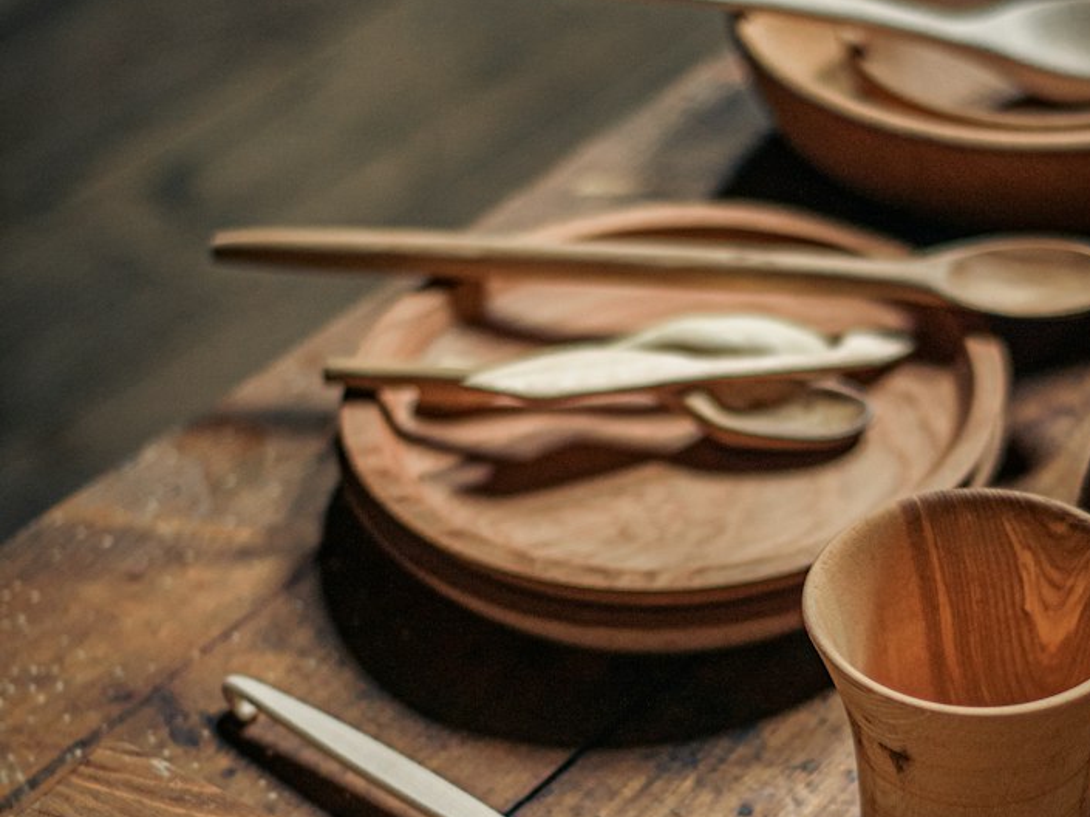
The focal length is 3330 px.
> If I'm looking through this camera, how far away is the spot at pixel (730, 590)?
Roughly 97.9 centimeters
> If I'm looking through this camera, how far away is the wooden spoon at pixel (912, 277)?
Roughly 107.6 centimeters
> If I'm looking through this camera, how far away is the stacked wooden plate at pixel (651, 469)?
Roughly 104.6 centimeters
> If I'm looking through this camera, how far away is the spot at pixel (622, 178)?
Roughly 118.0 centimeters
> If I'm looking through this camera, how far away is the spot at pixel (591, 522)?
Roughly 102.8 centimeters
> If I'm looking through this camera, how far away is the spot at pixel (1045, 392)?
Roughly 108.7 centimeters
